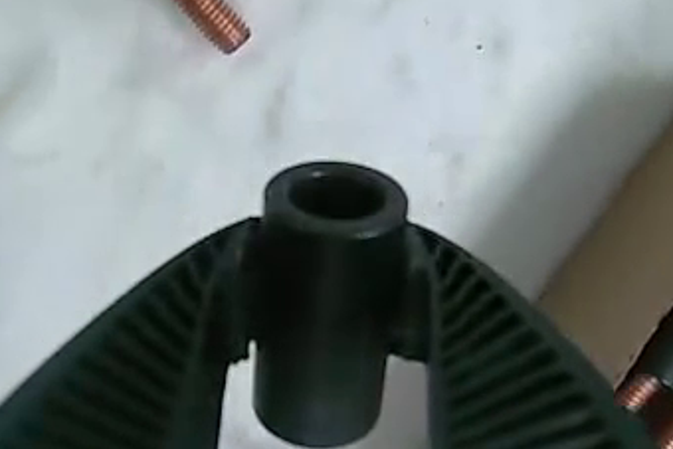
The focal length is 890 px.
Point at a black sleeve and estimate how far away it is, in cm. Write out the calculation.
Pixel: (329, 329)
Endpoints: (336, 163), (336, 446)
Span in the image = 446 - 163 = 283 px
Real span ~ 4.2 cm
Depth = focal length * real span / span in the image = 890 * 4.2 / 283 = 13.2 cm
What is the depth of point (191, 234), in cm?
21.7
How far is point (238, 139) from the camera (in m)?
0.217
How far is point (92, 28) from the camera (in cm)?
20.9
